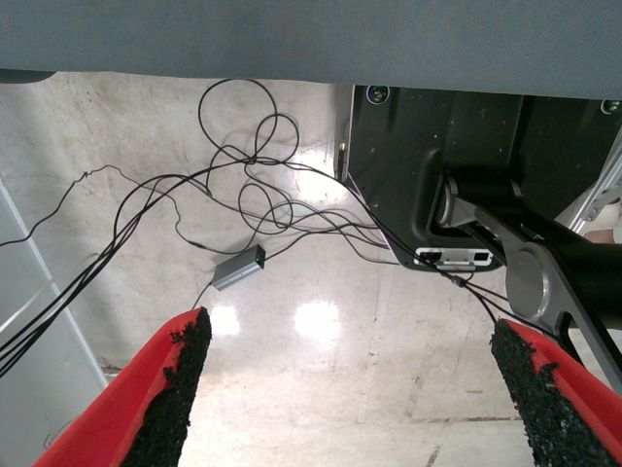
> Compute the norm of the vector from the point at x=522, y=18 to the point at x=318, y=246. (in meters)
1.247m
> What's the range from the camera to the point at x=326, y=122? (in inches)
44.3in
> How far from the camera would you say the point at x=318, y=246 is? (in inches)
56.0in
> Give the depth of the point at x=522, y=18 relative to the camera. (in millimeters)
188mm
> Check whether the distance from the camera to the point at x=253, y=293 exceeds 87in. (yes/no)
No
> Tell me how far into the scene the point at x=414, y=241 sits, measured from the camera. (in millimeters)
992mm
